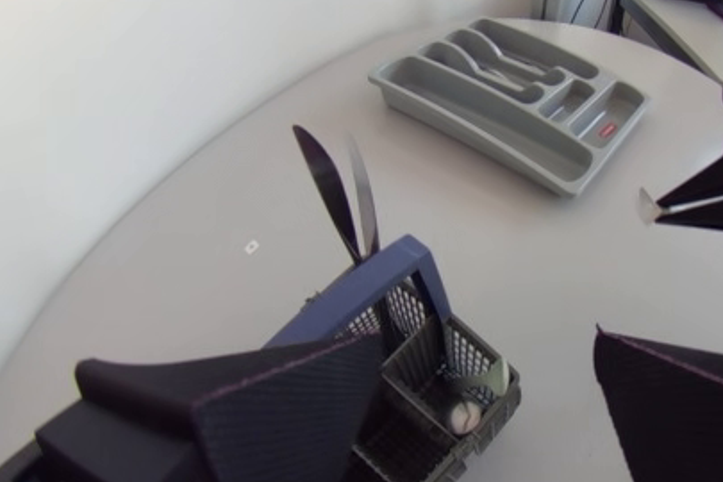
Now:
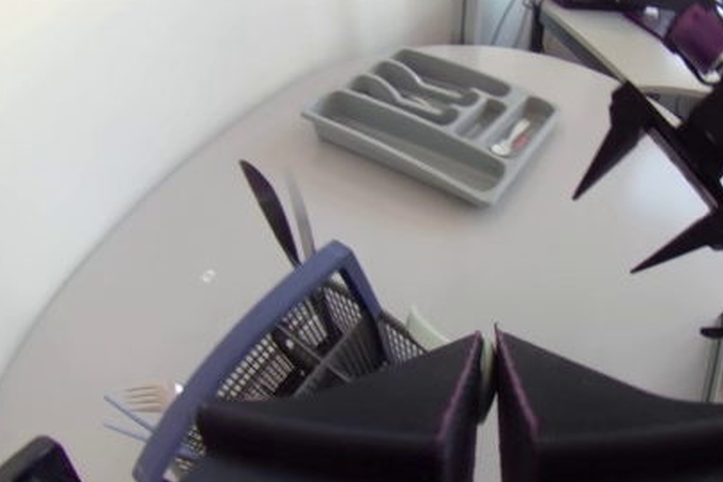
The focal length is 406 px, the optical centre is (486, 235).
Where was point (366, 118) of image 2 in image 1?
[442, 89]
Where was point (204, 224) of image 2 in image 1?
[254, 189]
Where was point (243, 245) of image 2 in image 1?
[296, 216]
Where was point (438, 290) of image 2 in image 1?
[511, 286]
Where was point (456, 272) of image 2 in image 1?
[532, 268]
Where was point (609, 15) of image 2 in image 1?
[693, 5]
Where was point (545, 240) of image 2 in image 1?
[630, 241]
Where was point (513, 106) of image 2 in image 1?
[601, 90]
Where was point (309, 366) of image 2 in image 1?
[361, 369]
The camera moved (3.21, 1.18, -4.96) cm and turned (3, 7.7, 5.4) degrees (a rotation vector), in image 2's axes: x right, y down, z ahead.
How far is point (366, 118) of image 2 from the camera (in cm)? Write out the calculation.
In image 1: (442, 89)
Lens distortion: too large to triangulate
Depth: about 64.1 cm
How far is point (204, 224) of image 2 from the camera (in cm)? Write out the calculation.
In image 1: (254, 189)
Lens distortion: too large to triangulate
Depth: about 50.0 cm
